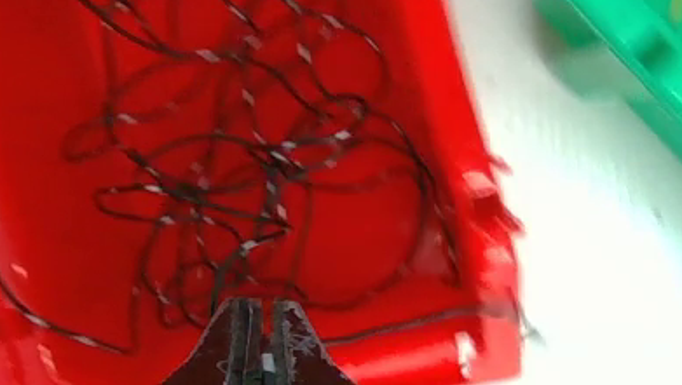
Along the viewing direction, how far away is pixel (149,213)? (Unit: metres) 0.245
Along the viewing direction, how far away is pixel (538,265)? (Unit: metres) 0.254
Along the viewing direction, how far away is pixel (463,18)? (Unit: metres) 0.254
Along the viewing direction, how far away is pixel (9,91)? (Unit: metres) 0.197
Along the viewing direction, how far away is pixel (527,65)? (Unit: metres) 0.251
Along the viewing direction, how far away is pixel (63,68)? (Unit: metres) 0.224
